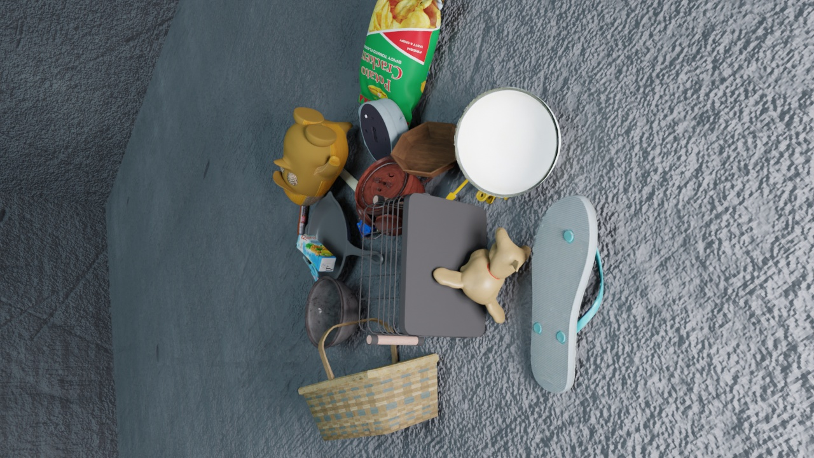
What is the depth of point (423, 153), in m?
0.99
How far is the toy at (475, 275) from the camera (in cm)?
84.8
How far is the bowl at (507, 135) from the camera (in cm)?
84.4
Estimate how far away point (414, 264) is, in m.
0.85
